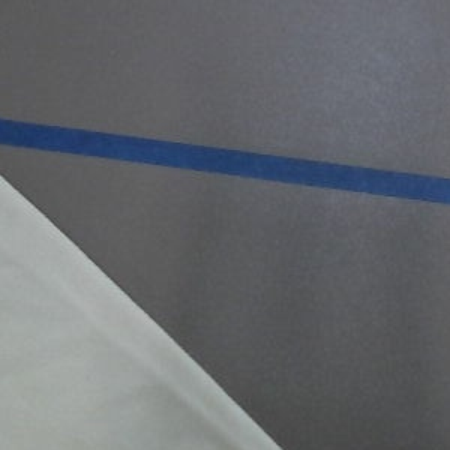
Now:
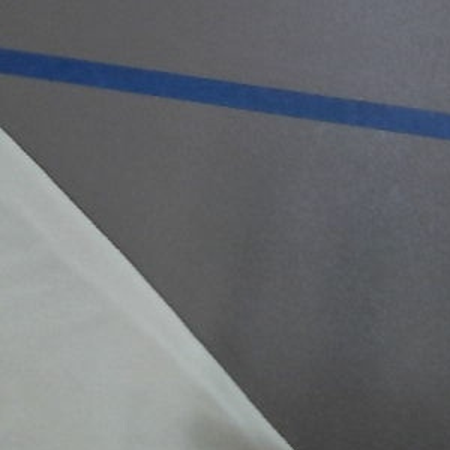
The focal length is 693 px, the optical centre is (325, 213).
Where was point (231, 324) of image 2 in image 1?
[265, 390]
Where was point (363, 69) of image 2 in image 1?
[371, 137]
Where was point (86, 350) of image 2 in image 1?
[132, 420]
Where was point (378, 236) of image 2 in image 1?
[394, 300]
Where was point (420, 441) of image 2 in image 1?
out of view
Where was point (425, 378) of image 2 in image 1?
[443, 434]
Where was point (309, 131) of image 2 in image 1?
[324, 199]
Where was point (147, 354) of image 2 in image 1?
[189, 422]
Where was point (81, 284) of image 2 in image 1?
[122, 356]
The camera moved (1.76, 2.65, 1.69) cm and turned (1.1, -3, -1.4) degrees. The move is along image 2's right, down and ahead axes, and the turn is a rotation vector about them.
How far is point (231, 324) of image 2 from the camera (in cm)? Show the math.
Match in image 1: (265, 390)
Lens distortion: small
Without the rotation = (265, 390) rotated by (-1.1, 3, 1.4) degrees = (297, 403)
Parallax in y = 403 - 324 = 79 px
Pixels from centre = 403 - 213 = 190 px
Depth = (focal length × move down - pixels from centre × move ahead) / parallax = (693 × 2.65 - 190 × 1.69) / 79 = (1836.45 - 321.1) / 79 = 1515.35 / 79 = 19.2 cm
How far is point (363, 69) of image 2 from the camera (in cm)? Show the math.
Match in image 1: (371, 137)
Lens distortion: small
Without the rotation = (371, 137) rotated by (-1.1, 3, 1.4) degrees = (409, 152)
Parallax in y = 152 - 69 = 83 px
Pixels from centre = 152 - 213 = -61 px
Depth = (focal length × move down - pixels from centre × move ahead) / parallax = (693 × 2.65 - (-61) × 1.69) / 83 = (1836.45 - (-103.09)) / 83 = 1939.54 / 83 = 23.4 cm
